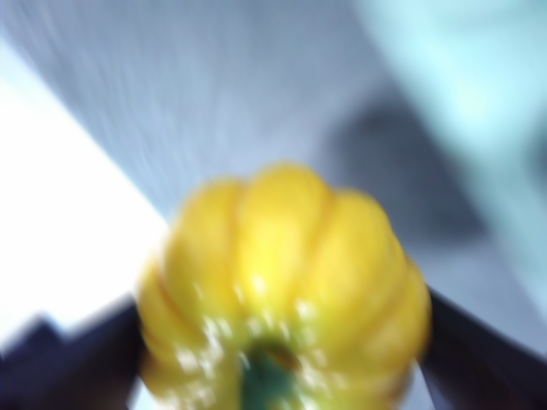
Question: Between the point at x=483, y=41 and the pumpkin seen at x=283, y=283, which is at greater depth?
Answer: the point at x=483, y=41

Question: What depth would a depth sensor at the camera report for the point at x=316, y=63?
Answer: 157 millimetres

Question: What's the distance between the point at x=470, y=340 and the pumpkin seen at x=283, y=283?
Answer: 44 millimetres

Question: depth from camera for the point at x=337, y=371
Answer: 79 millimetres

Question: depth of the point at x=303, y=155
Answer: 175 millimetres

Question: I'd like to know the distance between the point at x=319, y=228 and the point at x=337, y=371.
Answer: 29 millimetres

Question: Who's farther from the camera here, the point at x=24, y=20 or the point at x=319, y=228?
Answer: the point at x=24, y=20

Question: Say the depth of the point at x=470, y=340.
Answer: 85 millimetres

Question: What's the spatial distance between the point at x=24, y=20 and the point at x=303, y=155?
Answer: 141 millimetres

